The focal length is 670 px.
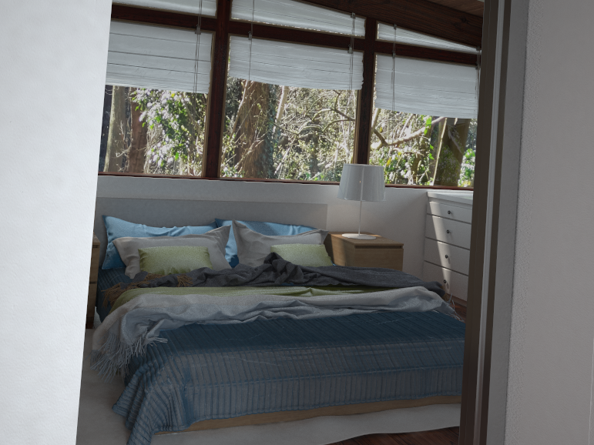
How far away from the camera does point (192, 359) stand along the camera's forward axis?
3.08 meters

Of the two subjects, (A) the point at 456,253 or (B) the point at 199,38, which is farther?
(A) the point at 456,253

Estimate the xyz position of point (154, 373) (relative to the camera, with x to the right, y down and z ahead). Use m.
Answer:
(-0.60, 0.63, 3.01)

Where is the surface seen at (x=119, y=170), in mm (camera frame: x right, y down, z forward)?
(-1365, -403, 5211)

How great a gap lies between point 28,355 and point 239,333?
2899 mm

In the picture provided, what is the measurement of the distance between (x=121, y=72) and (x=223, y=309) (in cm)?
233

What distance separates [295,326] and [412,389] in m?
0.67

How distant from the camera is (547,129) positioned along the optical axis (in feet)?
4.56

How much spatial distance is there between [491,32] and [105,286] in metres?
3.61

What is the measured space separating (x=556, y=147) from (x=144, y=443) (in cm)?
211

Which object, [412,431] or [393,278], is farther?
[393,278]

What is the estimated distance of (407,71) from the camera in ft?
19.7

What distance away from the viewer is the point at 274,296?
151 inches

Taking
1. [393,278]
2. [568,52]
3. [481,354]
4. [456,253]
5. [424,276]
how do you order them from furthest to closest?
[424,276]
[456,253]
[393,278]
[481,354]
[568,52]

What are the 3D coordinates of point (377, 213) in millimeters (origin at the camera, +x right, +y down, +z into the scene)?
(711, -82, 5953)

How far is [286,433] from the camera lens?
10.1 feet

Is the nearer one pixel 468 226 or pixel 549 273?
pixel 549 273

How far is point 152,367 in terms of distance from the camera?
10.00 feet

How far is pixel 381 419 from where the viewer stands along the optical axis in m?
3.27

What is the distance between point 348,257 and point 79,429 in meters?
2.73

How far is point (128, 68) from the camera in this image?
507 centimetres

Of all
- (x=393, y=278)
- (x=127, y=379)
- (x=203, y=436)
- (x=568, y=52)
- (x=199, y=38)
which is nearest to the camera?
(x=568, y=52)

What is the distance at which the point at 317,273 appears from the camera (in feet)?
14.0
